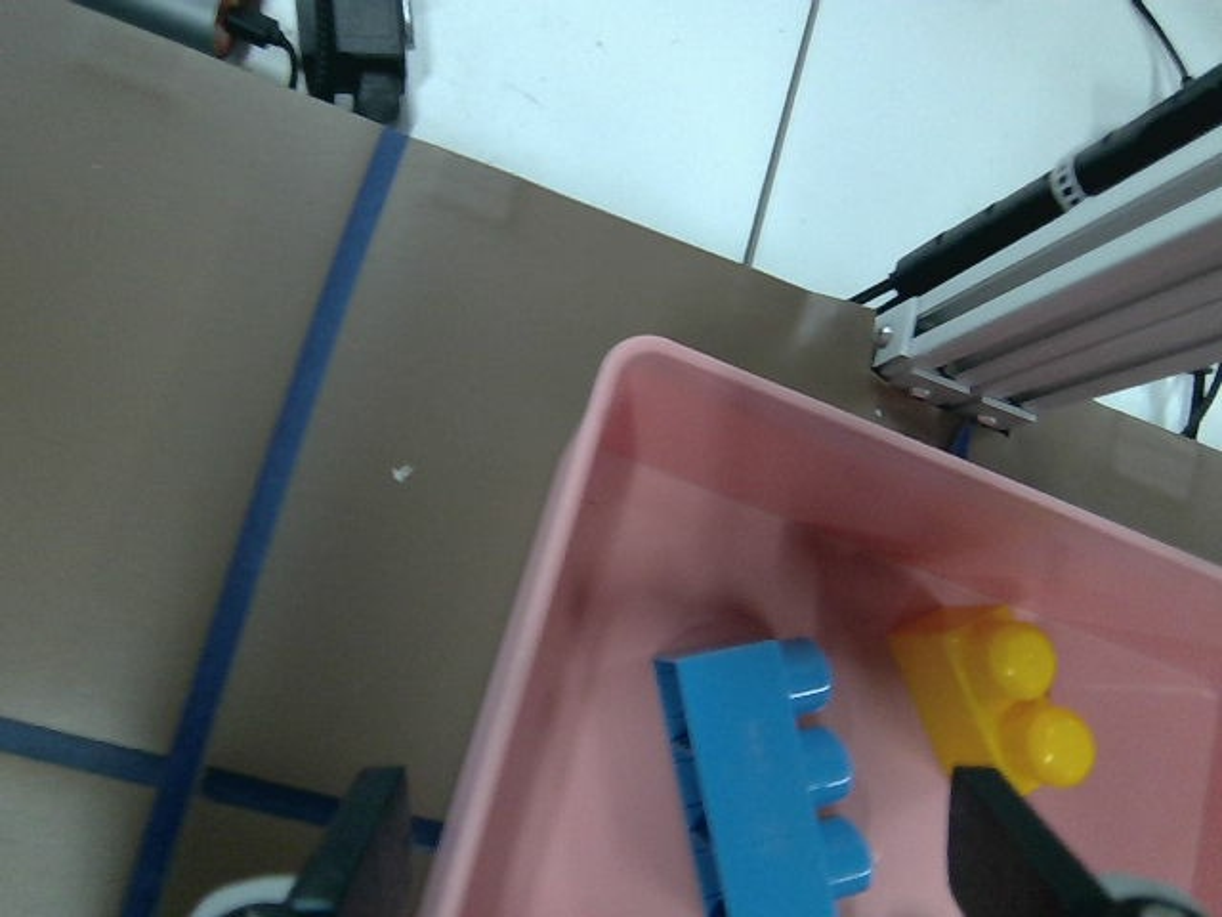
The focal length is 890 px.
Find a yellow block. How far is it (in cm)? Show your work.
Location: (978, 667)
Edge pixels: (955, 608), (1033, 788)
Size in the image = √((1033 - 955)² + (788 - 608)²) = 196 px
Actual size ≈ 6.8 cm
Depth = focal length · actual size / size in the image = 890 · 6.8 / 196 = 30.9 cm
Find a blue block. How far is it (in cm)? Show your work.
Location: (757, 772)
Edge pixels: (683, 800), (851, 764)
Size in the image = √((851 - 683)² + (800 - 764)²) = 172 px
Actual size ≈ 6.0 cm
Depth = focal length · actual size / size in the image = 890 · 6.0 / 172 = 31.0 cm
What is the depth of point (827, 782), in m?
0.303
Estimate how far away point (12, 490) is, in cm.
28.9
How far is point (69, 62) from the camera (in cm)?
31.2
